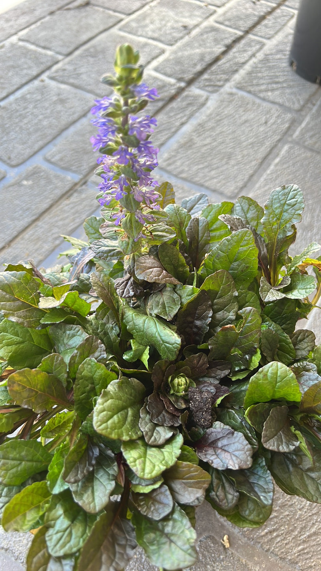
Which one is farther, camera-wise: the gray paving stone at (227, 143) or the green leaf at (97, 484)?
The gray paving stone.
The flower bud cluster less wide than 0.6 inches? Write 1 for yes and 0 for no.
0
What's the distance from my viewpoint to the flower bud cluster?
Roughly 17.0 inches.
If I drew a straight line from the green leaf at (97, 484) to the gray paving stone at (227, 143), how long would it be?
Roughly 27.1 inches.
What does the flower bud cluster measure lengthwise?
Roughly 4.7 inches.
